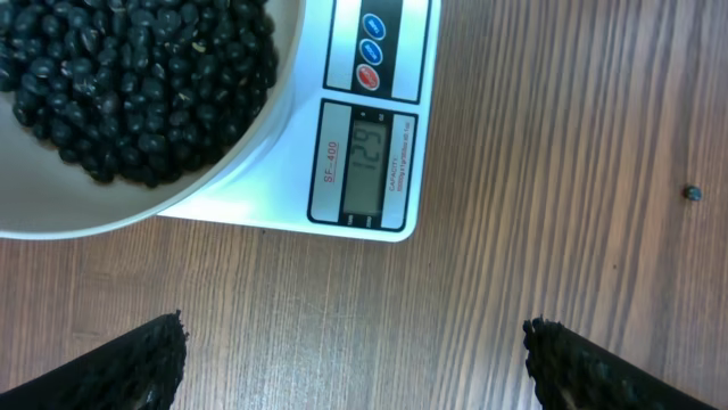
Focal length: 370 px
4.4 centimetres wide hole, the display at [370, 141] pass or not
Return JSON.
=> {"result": true}
